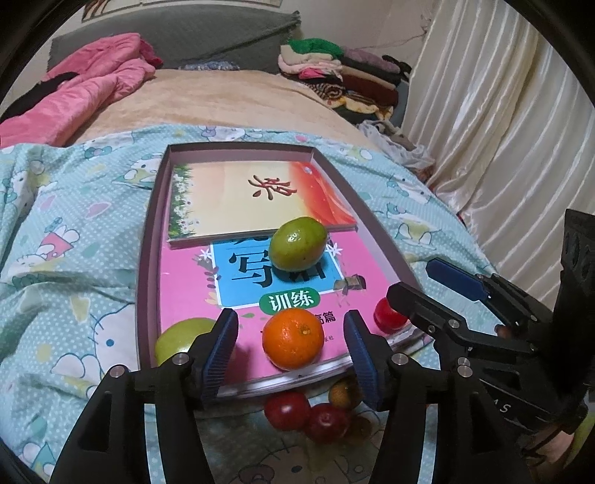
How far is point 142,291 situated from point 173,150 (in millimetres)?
218

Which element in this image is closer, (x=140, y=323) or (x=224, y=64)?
(x=140, y=323)

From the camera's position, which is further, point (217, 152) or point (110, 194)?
point (217, 152)

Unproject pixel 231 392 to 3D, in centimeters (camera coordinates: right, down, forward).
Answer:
(-3.4, 7.6, 10.7)

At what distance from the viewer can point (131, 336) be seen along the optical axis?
5.11 inches

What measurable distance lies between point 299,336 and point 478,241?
149.8 cm

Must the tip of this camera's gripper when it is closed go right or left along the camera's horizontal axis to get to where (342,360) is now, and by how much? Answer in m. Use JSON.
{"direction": "right", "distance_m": 0.035}

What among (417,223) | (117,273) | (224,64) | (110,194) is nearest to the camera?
(117,273)

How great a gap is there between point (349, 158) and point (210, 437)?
448 millimetres

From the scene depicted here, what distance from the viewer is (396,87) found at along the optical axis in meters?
1.313

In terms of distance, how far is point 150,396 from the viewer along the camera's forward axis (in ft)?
0.185

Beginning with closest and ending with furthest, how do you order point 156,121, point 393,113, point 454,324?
point 454,324 < point 156,121 < point 393,113

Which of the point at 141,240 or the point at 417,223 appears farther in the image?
the point at 417,223

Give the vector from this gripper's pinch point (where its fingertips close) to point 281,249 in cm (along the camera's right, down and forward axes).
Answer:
(-0.8, -3.9, 4.7)

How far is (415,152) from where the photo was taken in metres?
1.095

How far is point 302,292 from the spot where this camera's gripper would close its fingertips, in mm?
62

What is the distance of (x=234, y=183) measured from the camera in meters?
0.255

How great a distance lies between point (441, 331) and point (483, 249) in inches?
57.64

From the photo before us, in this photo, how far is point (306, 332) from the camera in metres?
0.134

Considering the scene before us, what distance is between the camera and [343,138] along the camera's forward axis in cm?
52.6

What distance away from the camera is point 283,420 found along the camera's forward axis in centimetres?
11.0

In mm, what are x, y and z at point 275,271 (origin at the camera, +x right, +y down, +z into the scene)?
(-15, 15, 200)

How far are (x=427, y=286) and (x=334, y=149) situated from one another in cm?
30.6

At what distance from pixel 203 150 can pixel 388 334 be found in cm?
31.0

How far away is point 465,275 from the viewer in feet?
0.461

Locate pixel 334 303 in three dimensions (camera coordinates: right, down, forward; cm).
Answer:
(3.6, 4.2, 19.2)

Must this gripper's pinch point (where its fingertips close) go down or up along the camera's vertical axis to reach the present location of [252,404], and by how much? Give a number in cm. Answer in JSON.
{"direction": "down", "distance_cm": 5.9}
